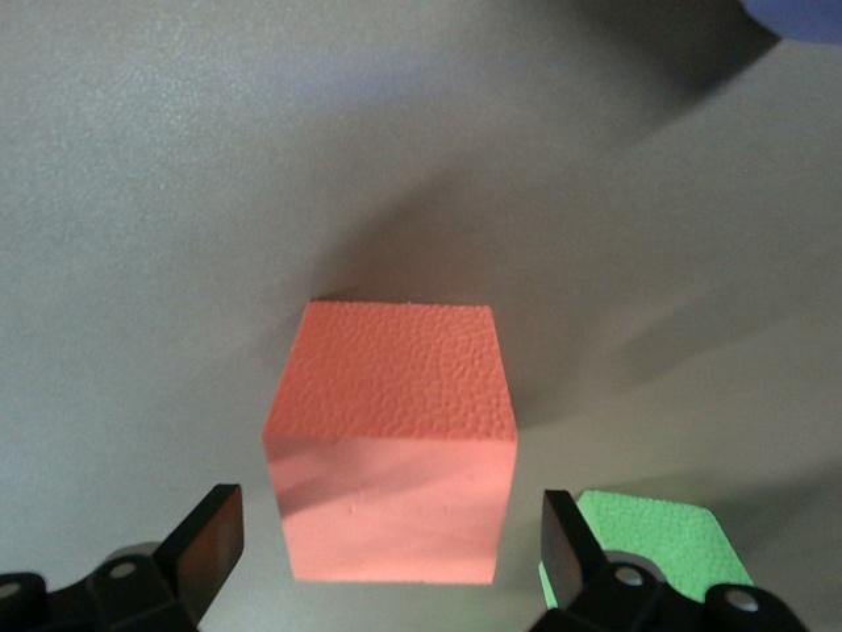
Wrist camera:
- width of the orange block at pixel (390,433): 5.9 cm
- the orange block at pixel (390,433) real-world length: 8.3 cm
